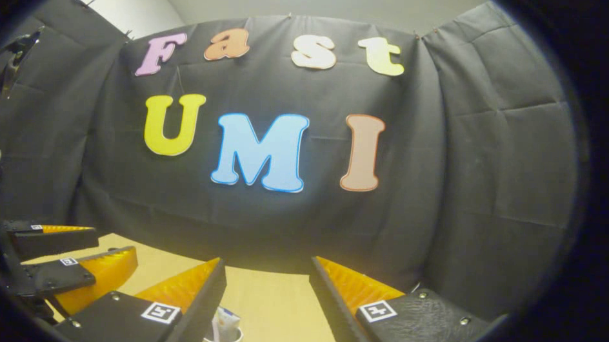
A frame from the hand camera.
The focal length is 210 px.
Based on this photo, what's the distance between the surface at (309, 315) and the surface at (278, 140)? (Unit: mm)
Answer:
About 649mm.
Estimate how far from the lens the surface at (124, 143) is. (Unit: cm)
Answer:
About 70.1cm.
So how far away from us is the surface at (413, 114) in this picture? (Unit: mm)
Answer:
About 720mm.
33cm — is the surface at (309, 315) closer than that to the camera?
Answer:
No.
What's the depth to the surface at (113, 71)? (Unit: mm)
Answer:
About 665mm.
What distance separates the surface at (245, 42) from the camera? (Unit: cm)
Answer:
About 75.7cm.
